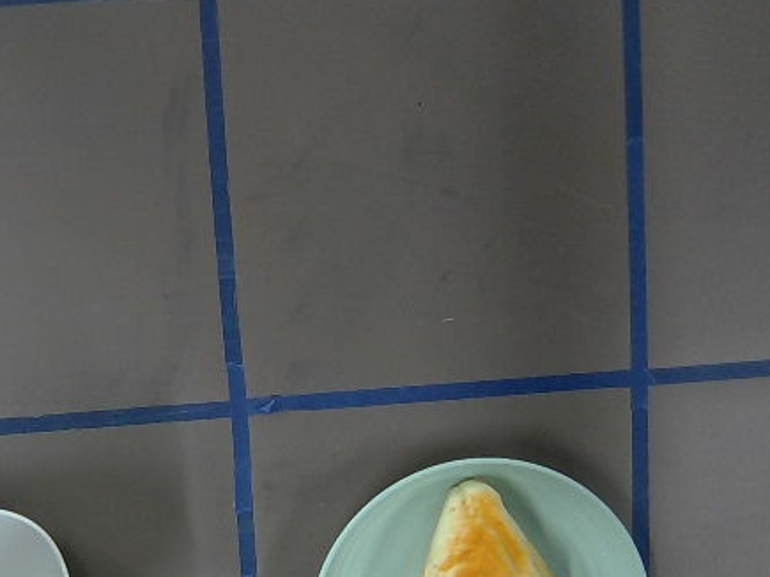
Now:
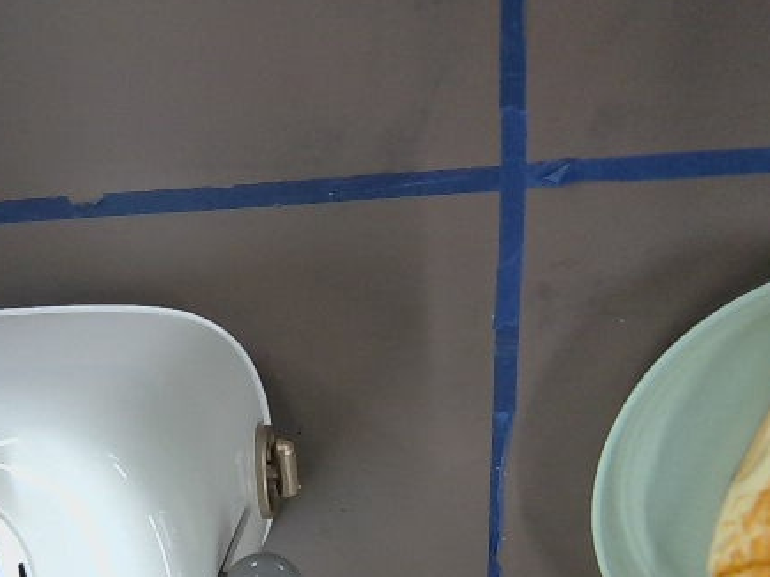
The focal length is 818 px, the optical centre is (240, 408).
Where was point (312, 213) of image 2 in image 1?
[99, 434]
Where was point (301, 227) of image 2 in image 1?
[92, 444]
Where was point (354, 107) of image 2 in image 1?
[126, 362]
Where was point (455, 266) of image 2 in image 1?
[204, 470]
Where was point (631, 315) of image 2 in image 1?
[328, 501]
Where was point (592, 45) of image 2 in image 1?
[281, 323]
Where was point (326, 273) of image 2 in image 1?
[112, 477]
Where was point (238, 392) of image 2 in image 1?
[42, 570]
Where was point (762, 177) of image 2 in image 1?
[399, 406]
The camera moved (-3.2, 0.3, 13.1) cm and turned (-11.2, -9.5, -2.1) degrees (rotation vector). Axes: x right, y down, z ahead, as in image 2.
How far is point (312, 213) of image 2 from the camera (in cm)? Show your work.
In image 1: (99, 434)
Lens distortion: small
Corrected for the turn = (99, 434) rotated by (11.2, 9.5, 2.1) degrees = (238, 271)
Shift in x = 238 − 312 = -74 px
Pixels from centre = 238 − 240 = -2 px
Depth = (focal length × move right − pixels from centre × move ahead) ÷ shift = (818 × (-3.2) − (-2) × 13.1) ÷ (-74) = (-2617.6 − (-26.2)) ÷ (-74) = -2591.4 ÷ (-74) = 35.0 cm
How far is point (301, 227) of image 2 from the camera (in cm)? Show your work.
In image 1: (92, 444)
Lens distortion: small
Corrected for the turn = (92, 444) rotated by (11.2, 9.5, 2.1) degrees = (230, 281)
Shift in x = 230 − 301 = -71 px
Pixels from centre = 230 − 240 = -10 px
Depth = (focal length × move right − pixels from centre × move ahead) ÷ shift = (818 × (-3.2) − (-10) × 13.1) ÷ (-71) = (-2617.6 − (-131)) ÷ (-71) = -2486.6 ÷ (-71) = 35.0 cm
